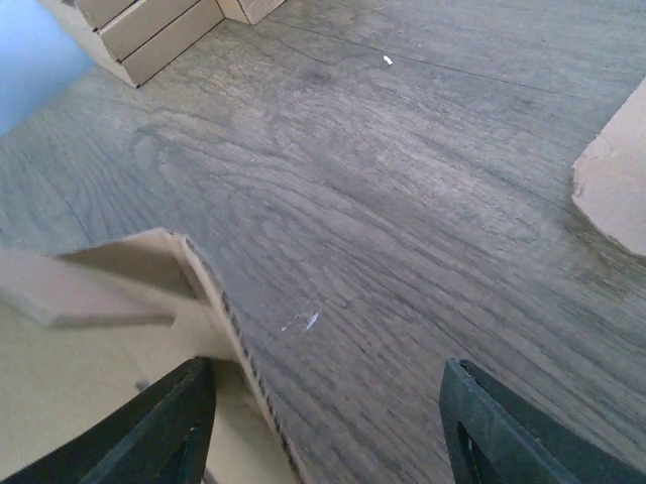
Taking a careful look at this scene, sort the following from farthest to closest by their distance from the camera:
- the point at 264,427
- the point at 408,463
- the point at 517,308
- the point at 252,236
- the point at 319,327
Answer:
the point at 252,236 > the point at 319,327 > the point at 517,308 > the point at 408,463 > the point at 264,427

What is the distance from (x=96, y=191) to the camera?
14.35 inches

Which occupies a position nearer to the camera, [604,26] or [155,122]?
[604,26]

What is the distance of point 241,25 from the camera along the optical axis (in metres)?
0.45

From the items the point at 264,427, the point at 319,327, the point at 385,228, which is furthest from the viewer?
the point at 385,228

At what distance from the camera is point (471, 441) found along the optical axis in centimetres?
8.4

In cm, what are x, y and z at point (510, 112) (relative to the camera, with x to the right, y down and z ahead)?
(12.7, -8.7, 26.3)

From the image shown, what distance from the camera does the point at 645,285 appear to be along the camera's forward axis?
18.4cm

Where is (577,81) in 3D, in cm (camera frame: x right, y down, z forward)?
(17.1, -10.7, 25.9)

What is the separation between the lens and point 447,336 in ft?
0.66

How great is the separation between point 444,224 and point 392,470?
134 mm

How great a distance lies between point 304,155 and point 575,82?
19.2 cm

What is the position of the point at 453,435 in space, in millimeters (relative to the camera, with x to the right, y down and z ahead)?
(31, 45, 91)

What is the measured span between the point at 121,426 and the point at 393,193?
0.22 meters

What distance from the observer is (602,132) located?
0.748ft

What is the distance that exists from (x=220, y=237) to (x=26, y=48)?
0.47 metres

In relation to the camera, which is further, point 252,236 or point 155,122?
point 155,122

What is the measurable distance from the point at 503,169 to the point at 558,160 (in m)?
0.03

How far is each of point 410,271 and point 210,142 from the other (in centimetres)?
22.0

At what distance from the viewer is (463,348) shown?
194 mm

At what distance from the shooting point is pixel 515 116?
0.852ft

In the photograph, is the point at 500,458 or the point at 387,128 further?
the point at 387,128

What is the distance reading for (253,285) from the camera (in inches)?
9.96
